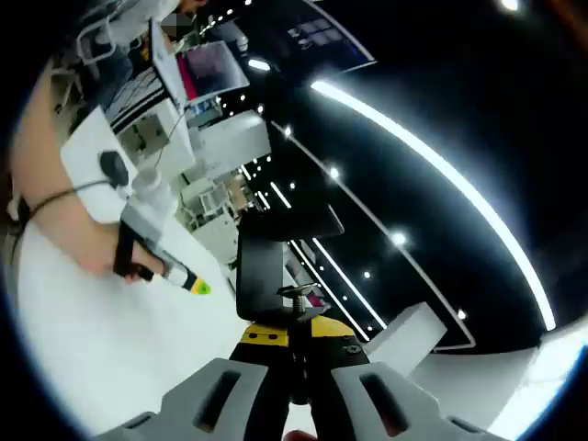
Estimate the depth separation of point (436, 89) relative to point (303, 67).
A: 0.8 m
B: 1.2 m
A
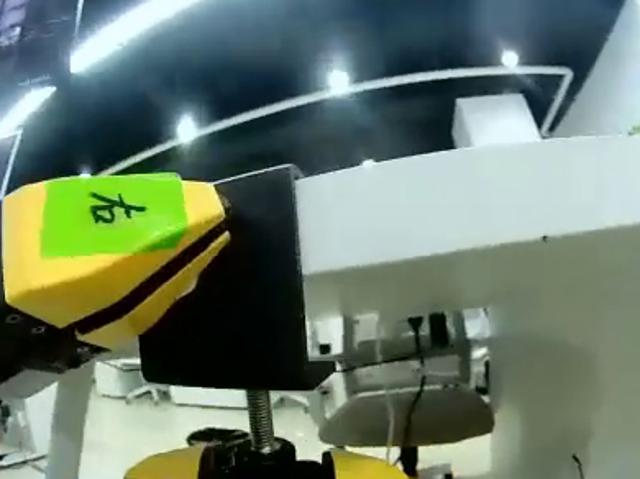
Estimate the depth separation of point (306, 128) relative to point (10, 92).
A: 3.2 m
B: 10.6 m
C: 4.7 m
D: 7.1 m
A
